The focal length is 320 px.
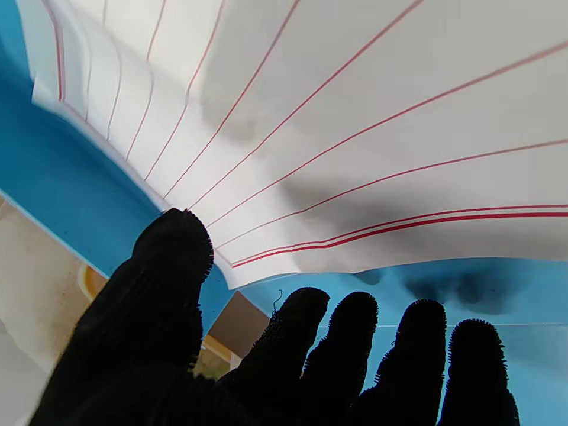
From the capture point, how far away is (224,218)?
0.20m

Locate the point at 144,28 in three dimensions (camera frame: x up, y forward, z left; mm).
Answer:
(71, 128, 54)

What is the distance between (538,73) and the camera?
3.04 inches

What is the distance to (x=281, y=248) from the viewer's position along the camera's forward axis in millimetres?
196

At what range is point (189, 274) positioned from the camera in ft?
0.24

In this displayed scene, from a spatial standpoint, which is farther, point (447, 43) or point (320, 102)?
point (320, 102)

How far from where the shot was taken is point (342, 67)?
3.97 inches

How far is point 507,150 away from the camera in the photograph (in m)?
0.09

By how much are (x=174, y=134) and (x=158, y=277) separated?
116mm

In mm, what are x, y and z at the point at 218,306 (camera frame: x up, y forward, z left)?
(-77, 266, 54)

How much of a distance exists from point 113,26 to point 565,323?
0.22 metres

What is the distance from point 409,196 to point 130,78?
135 mm

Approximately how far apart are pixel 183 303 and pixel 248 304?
246mm

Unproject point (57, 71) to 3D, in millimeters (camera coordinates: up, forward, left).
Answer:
(76, 179, 122)

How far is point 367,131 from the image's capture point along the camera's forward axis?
0.366ft

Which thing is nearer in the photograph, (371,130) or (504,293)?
(371,130)

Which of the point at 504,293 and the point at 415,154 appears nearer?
the point at 415,154

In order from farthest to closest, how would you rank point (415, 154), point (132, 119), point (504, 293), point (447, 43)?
1. point (132, 119)
2. point (504, 293)
3. point (415, 154)
4. point (447, 43)

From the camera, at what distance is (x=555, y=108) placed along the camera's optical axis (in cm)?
8.0

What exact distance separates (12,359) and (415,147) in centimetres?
46.1

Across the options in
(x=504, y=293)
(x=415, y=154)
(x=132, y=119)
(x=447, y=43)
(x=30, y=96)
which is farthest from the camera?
(x=30, y=96)

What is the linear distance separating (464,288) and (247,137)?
0.12 metres

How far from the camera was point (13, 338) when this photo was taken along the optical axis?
364mm
